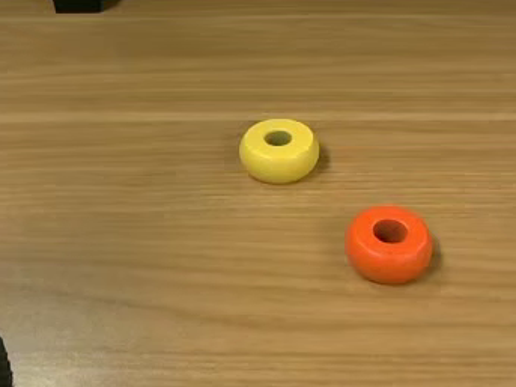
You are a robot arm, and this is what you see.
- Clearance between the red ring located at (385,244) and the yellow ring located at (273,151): 56mm
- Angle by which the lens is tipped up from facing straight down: 50°
